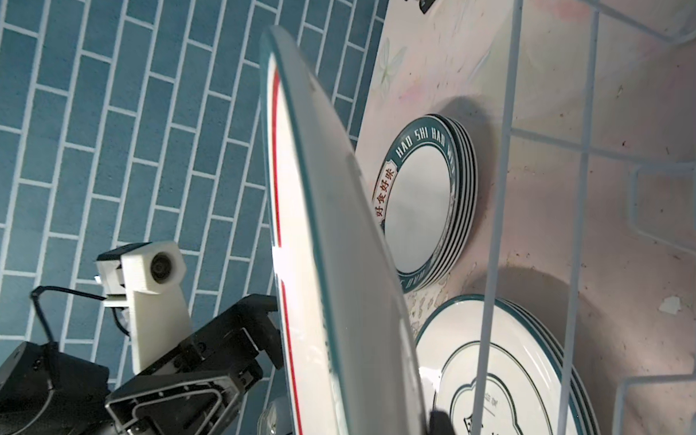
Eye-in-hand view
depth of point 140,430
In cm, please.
24.7 centimeters.
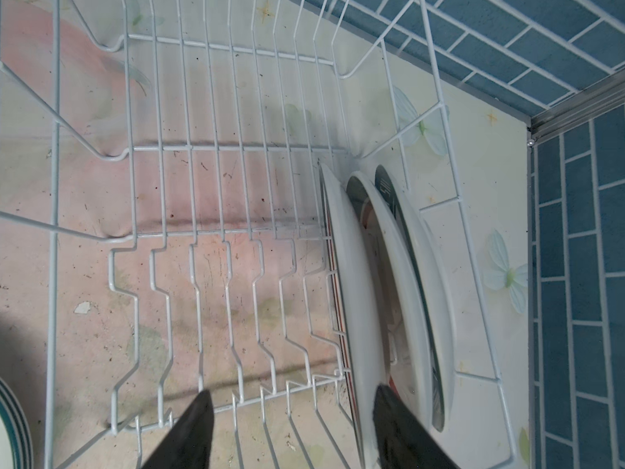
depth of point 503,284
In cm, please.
42.1 centimeters.
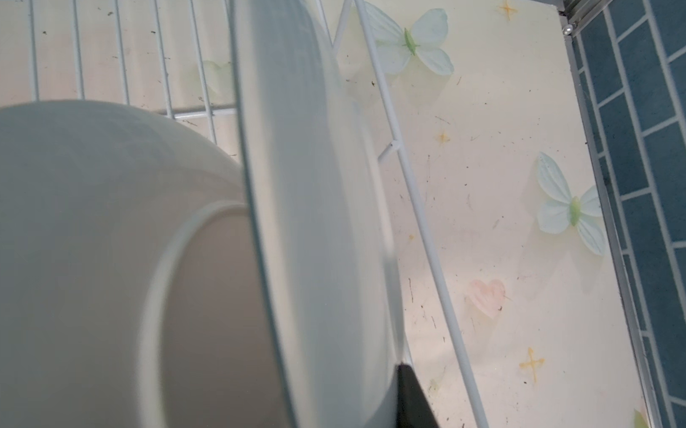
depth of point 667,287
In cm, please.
27.9 centimeters.
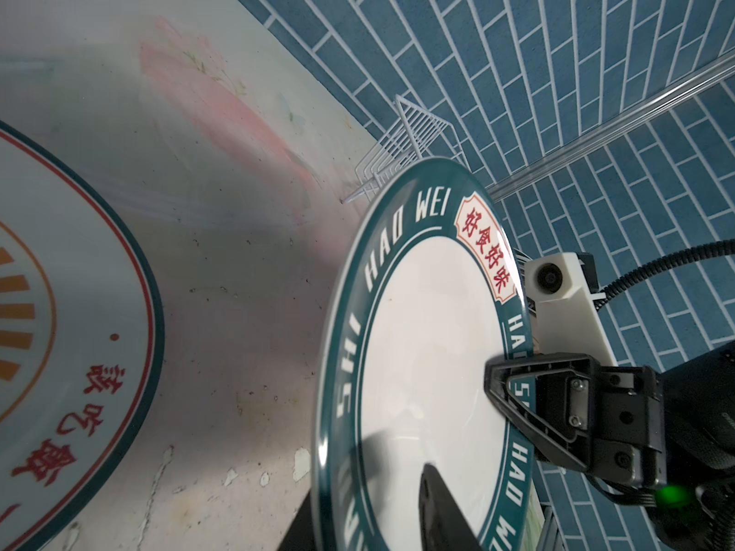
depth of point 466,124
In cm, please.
65.4 centimeters.
